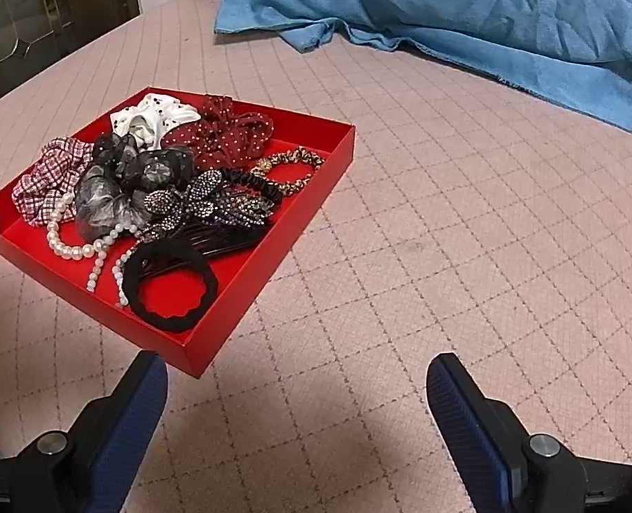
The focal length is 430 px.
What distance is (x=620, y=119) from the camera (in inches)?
17.14

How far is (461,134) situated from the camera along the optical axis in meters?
0.399

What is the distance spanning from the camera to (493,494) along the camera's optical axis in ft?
0.222

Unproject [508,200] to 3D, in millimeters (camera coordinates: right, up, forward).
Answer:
(164, 46, 332)

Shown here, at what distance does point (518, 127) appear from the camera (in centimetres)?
41.3

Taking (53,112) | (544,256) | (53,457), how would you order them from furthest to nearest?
1. (53,112)
2. (544,256)
3. (53,457)

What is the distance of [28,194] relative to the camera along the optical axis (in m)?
0.282

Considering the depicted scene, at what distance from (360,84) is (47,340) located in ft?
1.397

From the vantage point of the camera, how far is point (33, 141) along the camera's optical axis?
416 mm

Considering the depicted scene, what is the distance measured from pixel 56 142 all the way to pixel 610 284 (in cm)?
46.2

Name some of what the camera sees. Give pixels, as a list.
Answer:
- pearl strand [74,251]

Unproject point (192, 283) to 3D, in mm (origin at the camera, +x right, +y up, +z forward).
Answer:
(-78, -18, 263)

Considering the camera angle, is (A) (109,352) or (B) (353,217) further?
(B) (353,217)

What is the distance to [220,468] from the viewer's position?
18.9 cm

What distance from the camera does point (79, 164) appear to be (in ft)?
1.043

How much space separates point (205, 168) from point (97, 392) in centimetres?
18.9

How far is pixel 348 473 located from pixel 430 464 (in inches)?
1.61

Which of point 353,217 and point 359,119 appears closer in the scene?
point 353,217
